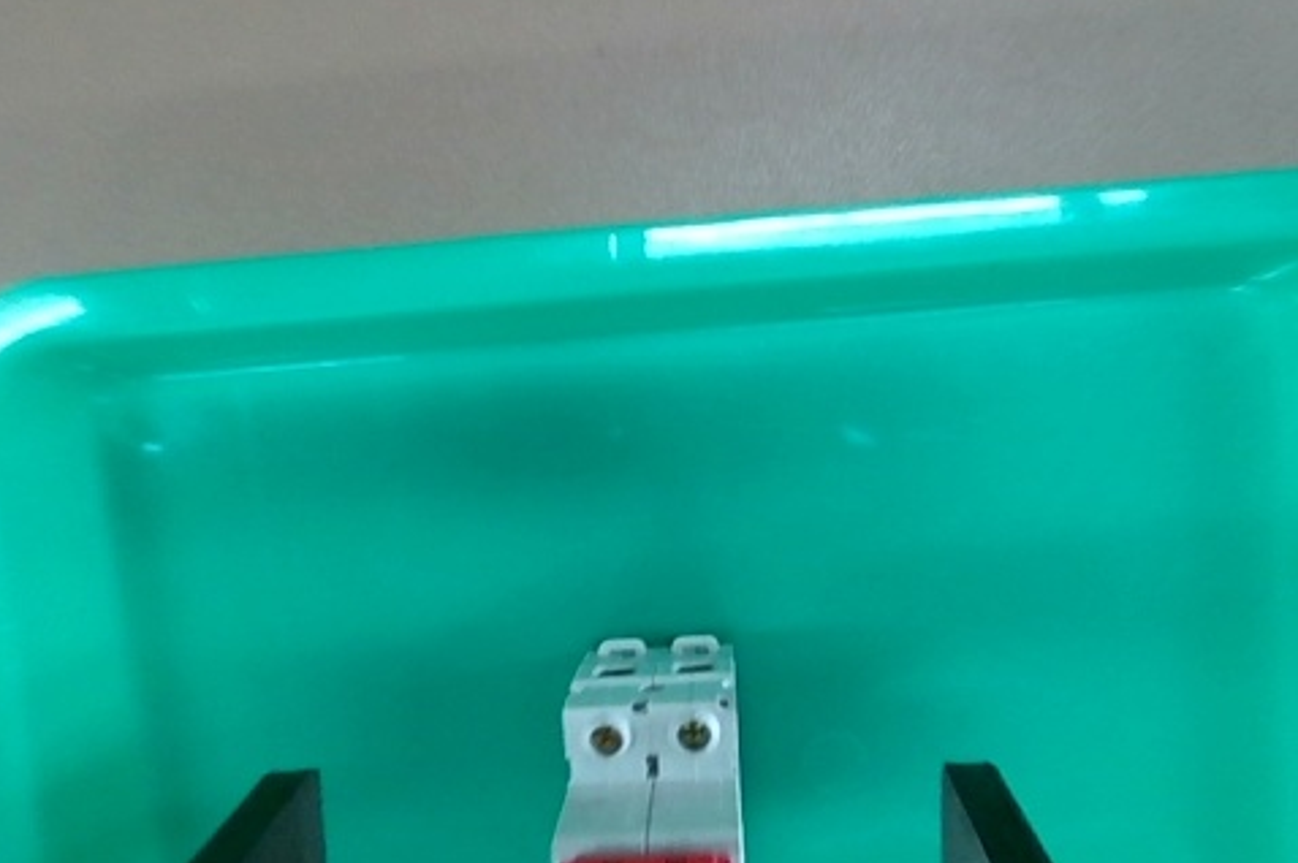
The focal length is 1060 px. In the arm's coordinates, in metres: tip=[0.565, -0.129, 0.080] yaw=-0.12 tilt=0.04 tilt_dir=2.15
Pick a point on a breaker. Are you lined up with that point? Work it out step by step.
Breaker: pixel (650, 831)
Where the gripper would land: (662, 618)
Offset right in the image: about 0.000 m
Offset up in the image: about -0.025 m
Image right, in the arm's axes = (cos(yaw), sin(yaw)) = (cos(-0.12), sin(-0.12)) = (0.993, -0.120)
Image up, in the arm's axes = (-sin(yaw), cos(yaw)) = (0.120, 0.993)
Move = offset right * image right + offset up * image up = 0.000 * (0.993, -0.120) + (-0.025) * (0.120, 0.993) = (-0.003, -0.025) m
New position = tip + move = (0.565, -0.129) + (-0.003, -0.025) = (0.562, -0.154) m
Distance to move = sqrt((-0.003)^2 + (-0.025)^2) = 0.025 m
Lined up (within 0.02 m)? 0.025 >= 0.02, so no
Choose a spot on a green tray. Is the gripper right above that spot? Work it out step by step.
Green tray: pixel (1065, 487)
Where the gripper would land: (662, 618)
Offset right in the image: about 0.096 m
Offset up in the image: about 0.031 m
Image right, in the arm's axes = (cos(yaw), sin(yaw)) = (cos(-0.12), sin(-0.12)) = (0.993, -0.120)
Image up, in the arm's axes = (-sin(yaw), cos(yaw)) = (0.120, 0.993)
Move = offset right * image right + offset up * image up = 0.096 * (0.993, -0.120) + 0.031 * (0.120, 0.993) = (0.099, 0.019) m
New position = tip + move = (0.565, -0.129) + (0.099, 0.019) = (0.664, -0.110) m
Distance to move = sqrt(0.099^2 + 0.019^2) = 0.101 m
Lined up (within 0.02 m)? 0.101 >= 0.02, so no
